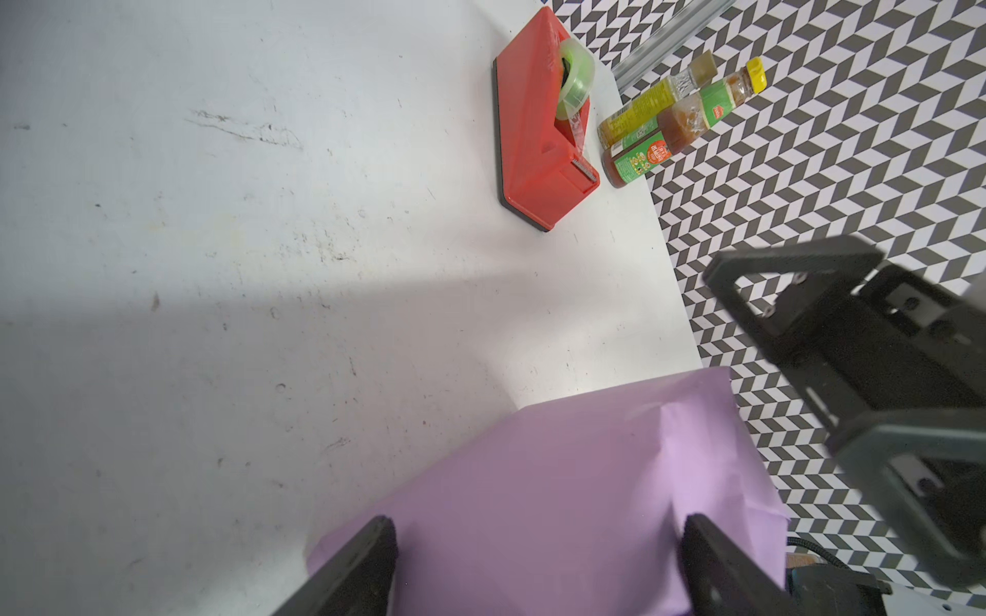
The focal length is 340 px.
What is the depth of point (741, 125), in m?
0.61
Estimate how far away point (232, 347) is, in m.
0.14
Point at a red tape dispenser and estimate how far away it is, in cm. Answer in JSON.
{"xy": [546, 176], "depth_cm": 26.9}
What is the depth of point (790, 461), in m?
0.63
